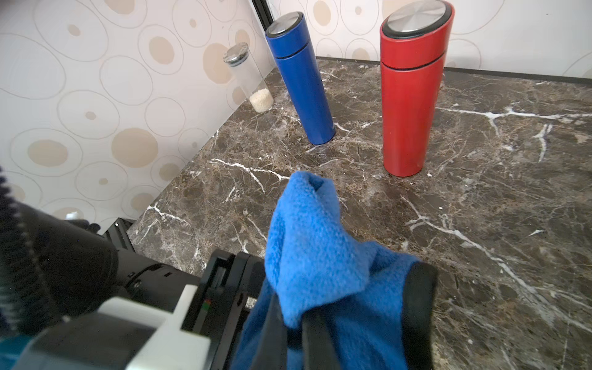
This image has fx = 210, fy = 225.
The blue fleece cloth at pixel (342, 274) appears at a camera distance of 3 in.
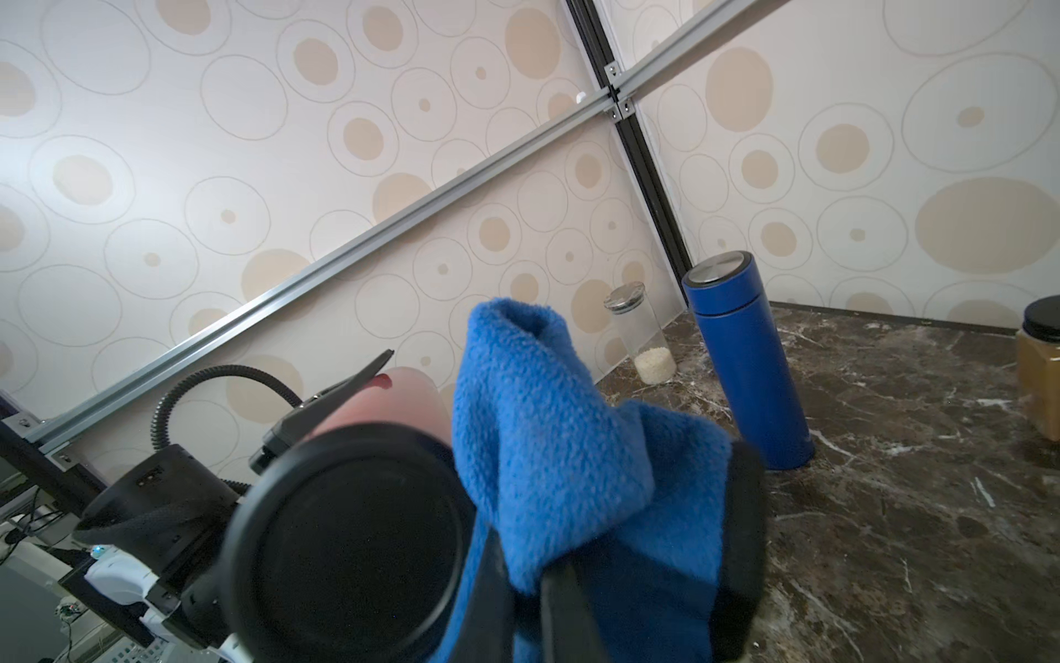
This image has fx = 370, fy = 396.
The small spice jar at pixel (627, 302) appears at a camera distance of 22 in.
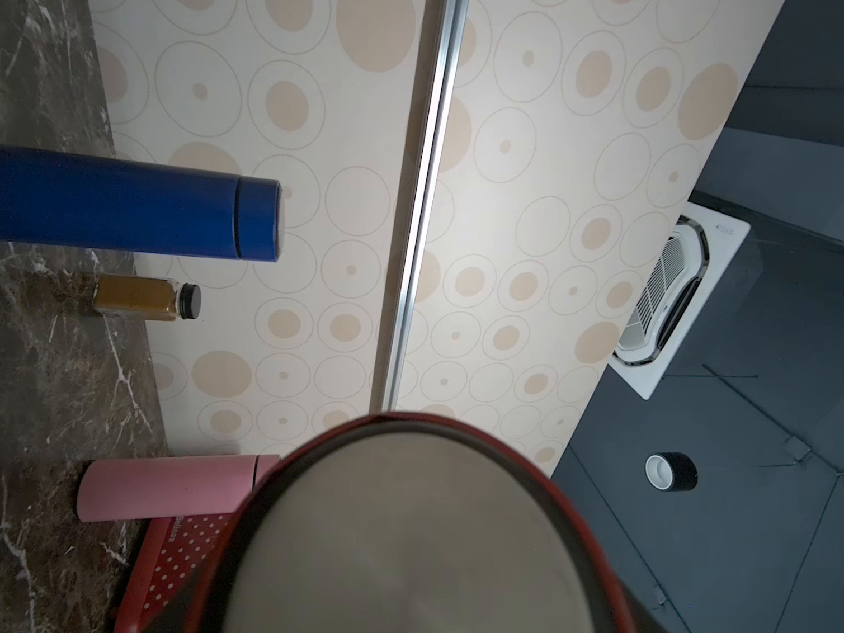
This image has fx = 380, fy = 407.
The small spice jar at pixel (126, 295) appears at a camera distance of 18 in.
